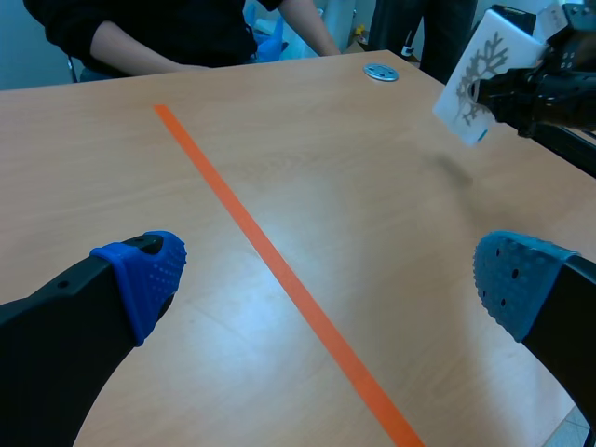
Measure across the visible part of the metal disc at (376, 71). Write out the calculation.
True size: about 7.3 cm
Edges: (363, 68), (398, 76)
Size in pixels = sqrt((398 - 363)^2 + (76 - 68)^2) = 36 px
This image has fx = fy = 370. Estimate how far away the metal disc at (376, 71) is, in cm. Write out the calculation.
Depth = focal length * true size / size in pixels = 370 * 7.3 / 36 = 75.0 cm
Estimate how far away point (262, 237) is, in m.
0.396
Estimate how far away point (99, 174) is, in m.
0.418
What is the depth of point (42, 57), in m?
0.867
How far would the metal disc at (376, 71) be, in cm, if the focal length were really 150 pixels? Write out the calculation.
Depth = focal length * true size / size in pixels = 150 * 7.3 / 36 = 30.4 cm
